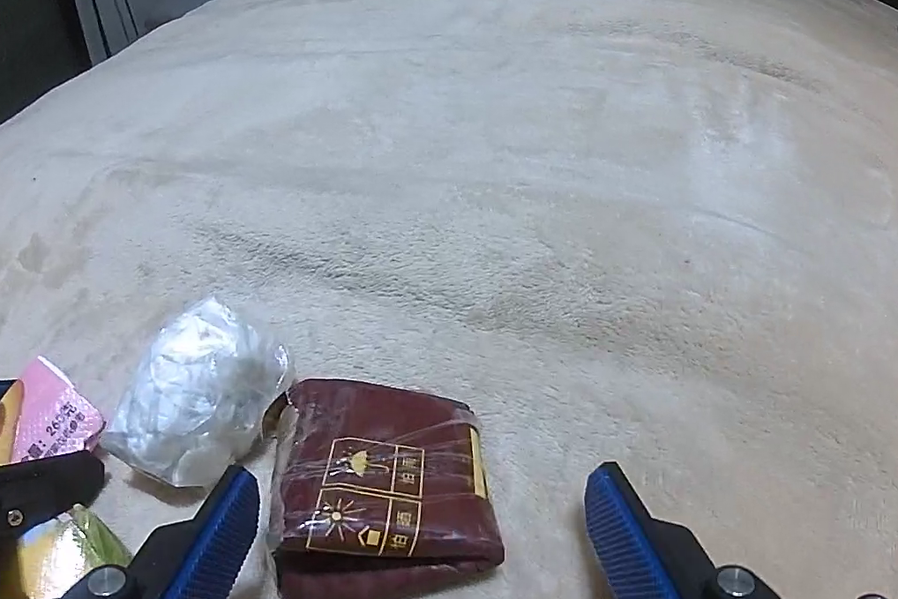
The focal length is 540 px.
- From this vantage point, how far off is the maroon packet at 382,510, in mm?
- about 112 millimeters
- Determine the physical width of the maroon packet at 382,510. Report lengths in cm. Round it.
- about 5 centimeters
